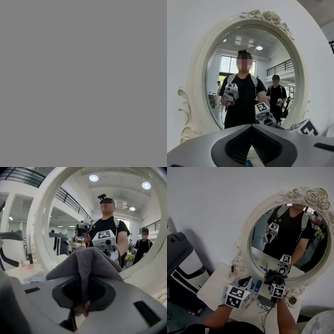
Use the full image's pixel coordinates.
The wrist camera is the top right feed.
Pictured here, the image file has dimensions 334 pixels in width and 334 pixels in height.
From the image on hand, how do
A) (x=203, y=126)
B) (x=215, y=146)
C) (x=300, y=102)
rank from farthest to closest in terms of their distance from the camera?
(x=300, y=102) > (x=203, y=126) > (x=215, y=146)

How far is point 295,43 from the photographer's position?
0.327 metres

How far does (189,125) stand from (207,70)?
198 mm

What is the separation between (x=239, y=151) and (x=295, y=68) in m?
0.449

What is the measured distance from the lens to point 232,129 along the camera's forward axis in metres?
0.082

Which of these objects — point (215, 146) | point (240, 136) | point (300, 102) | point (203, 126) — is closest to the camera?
point (215, 146)

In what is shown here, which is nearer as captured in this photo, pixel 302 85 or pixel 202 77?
pixel 202 77

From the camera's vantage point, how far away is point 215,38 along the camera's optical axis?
208mm

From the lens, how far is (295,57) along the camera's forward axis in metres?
0.355

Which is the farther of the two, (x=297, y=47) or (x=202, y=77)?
(x=297, y=47)

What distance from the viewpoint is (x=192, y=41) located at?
7.27 inches

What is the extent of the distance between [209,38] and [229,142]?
11.05 inches

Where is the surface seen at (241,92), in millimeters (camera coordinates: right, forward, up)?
(-104, 793, -98)

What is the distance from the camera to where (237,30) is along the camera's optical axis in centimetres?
27.9

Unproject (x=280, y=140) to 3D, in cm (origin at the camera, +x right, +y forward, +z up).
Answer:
(3.0, 5.5, -5.7)

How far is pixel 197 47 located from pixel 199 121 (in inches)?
9.34

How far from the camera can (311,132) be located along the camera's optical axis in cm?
12.7

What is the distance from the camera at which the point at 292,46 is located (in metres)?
0.337

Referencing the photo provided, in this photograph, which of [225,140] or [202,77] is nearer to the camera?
[225,140]

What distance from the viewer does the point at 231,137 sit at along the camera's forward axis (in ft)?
0.209

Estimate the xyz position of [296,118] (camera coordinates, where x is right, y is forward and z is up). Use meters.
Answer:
(0.244, 0.299, -0.179)

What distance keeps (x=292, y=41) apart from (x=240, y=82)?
2.079 feet

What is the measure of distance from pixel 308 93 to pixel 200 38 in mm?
557
